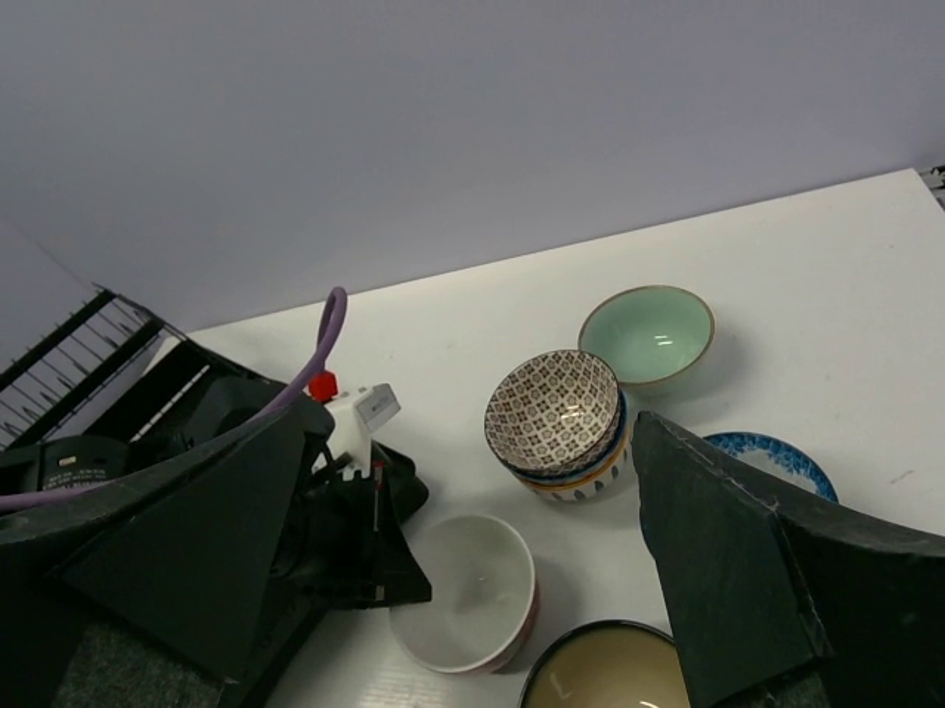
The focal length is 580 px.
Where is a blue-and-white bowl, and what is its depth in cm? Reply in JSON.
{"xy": [759, 450], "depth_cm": 39.7}
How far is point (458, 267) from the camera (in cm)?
79.6
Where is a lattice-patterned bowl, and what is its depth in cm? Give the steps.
Position in the image: (552, 412)
Endpoints: (486, 412), (617, 412)
Apparent size = 617 - 486 = 131 px
True size ≈ 10.9 cm
Distance = focal length × true size / apparent size = 580 × 10.9 / 131 = 48.3 cm
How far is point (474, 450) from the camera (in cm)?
58.4
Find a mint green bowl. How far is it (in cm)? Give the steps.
Position in the image: (651, 332)
Endpoints: (611, 297), (690, 368)
Apparent size = √((690 - 611)² + (368 - 297)²) = 106 px
True size ≈ 10.1 cm
Distance = focal length × true size / apparent size = 580 × 10.1 / 106 = 55.3 cm
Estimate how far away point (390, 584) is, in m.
0.418
